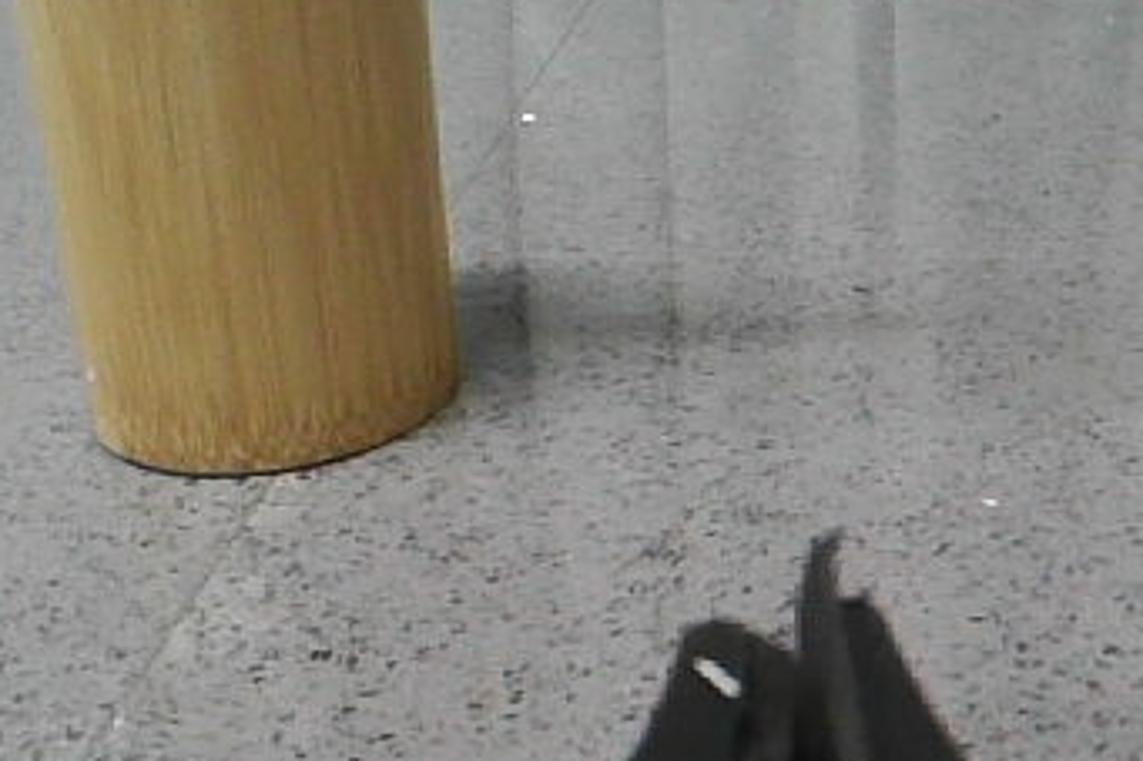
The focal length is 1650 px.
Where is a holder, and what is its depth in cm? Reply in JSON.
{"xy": [232, 129], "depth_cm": 31.8}
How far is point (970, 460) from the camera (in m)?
0.34
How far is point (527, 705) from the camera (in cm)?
27.1
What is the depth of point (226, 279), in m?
0.33
